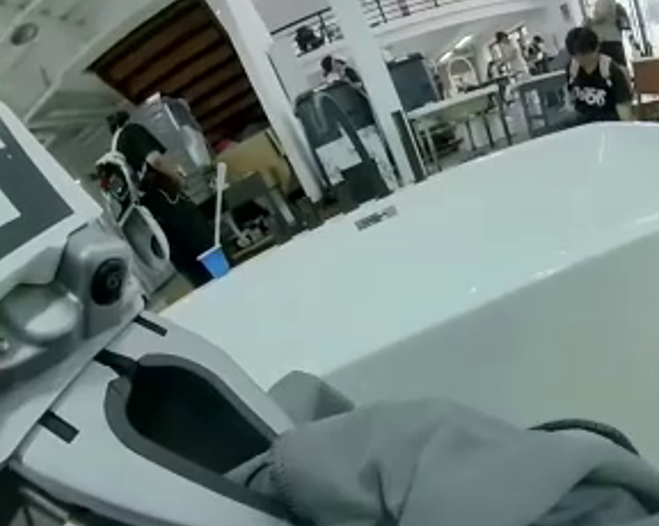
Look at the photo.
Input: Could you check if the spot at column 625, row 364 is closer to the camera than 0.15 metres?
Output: No
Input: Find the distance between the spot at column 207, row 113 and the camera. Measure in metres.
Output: It's 4.39 metres away.
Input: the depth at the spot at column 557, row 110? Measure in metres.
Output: Its depth is about 2.53 metres.
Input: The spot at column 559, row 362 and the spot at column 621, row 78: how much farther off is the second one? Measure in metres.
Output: My estimate is 1.56 metres.
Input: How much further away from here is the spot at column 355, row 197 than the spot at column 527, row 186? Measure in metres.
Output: Depth difference is 1.83 metres.
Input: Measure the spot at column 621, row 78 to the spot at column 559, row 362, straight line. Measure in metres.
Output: About 2.78 metres.
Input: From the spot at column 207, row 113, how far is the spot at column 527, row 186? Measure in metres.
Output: Just about 4.41 metres.
